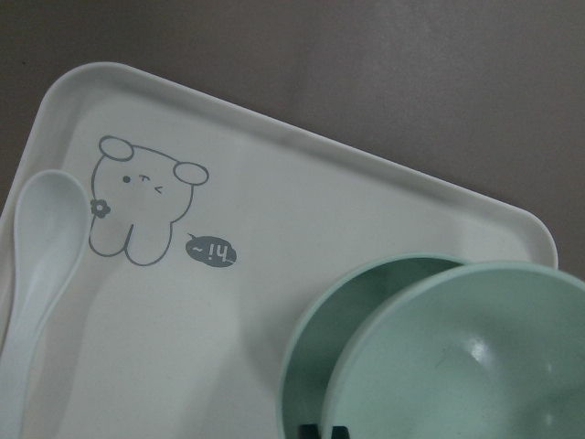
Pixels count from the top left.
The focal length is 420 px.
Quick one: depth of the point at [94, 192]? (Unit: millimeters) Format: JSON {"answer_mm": 226}
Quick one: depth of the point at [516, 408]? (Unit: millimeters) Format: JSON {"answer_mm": 195}
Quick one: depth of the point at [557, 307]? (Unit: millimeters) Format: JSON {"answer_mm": 180}
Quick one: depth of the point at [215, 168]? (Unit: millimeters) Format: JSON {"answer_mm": 237}
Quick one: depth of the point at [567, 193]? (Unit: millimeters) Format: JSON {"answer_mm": 277}
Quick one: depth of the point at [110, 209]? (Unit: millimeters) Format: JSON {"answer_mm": 227}
